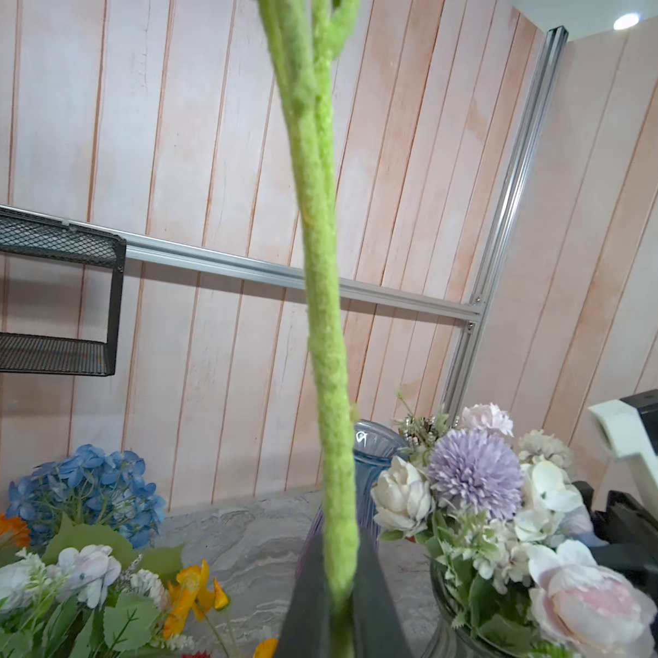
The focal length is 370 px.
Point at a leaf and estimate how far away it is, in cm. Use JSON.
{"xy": [132, 615], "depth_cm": 33.0}
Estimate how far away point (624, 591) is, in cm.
18.1
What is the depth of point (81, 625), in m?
0.324
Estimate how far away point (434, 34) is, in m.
0.656
